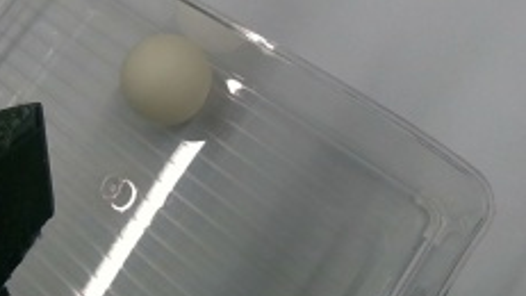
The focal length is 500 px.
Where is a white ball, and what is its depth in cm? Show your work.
Location: (165, 71)
Opposite edges: (121, 79), (210, 79)
Span in the image = 210 − 121 = 89 px
Real span ≈ 4.1 cm
Depth = focal length × real span ÷ span in the image = 500 × 4.1 ÷ 89 = 23.0 cm
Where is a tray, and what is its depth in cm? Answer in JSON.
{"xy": [263, 231], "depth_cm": 22.0}
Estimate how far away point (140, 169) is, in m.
0.239
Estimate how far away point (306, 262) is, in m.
0.212
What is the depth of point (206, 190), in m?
0.230
